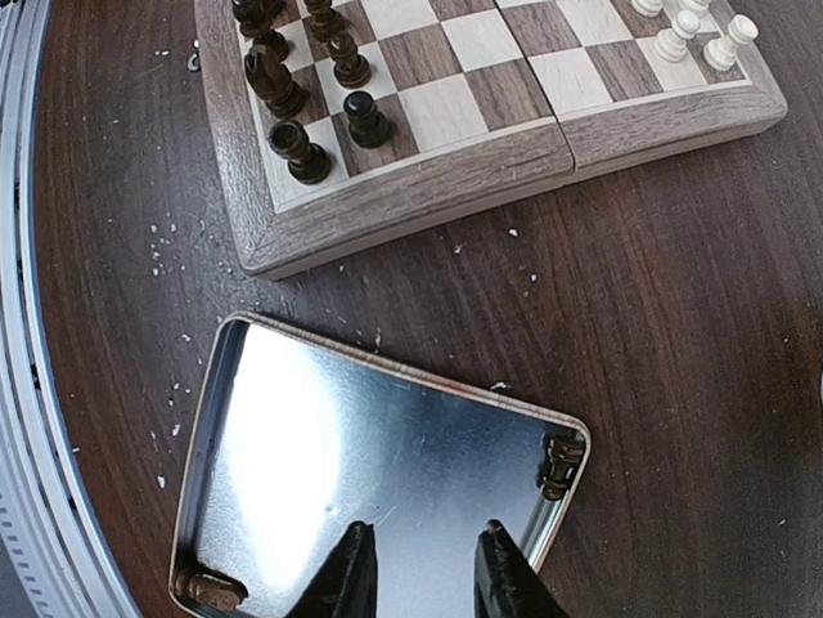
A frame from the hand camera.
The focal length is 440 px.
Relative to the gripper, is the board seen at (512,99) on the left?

no

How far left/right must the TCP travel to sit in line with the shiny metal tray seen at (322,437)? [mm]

44 millimetres to the left

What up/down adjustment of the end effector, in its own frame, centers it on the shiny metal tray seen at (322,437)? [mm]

40 millimetres down

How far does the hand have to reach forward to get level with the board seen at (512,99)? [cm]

12.2 centimetres

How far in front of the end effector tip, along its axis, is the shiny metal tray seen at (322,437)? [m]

0.084 metres

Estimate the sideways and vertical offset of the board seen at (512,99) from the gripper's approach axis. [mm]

37 millimetres to the right, 99 millimetres up

